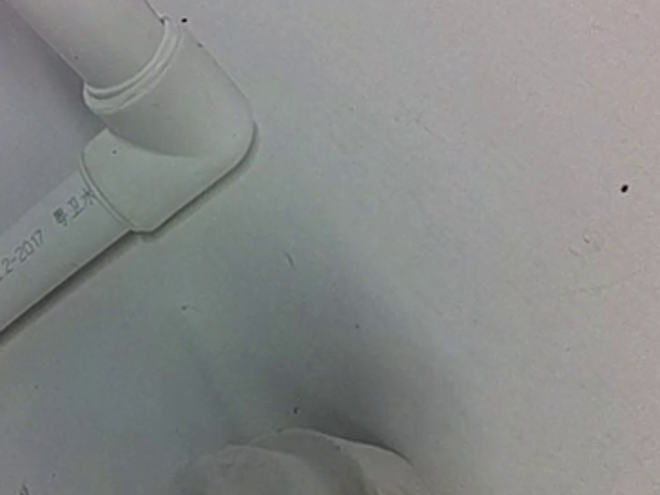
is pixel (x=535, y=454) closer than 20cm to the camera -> yes
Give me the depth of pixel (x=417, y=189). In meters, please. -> Its depth is about 0.158m.
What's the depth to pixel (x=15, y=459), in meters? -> Looks like 0.169m.
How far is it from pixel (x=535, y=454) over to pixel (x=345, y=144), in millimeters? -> 98mm
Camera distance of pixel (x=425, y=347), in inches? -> Maybe 5.4in.
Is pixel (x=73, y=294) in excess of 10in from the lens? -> no
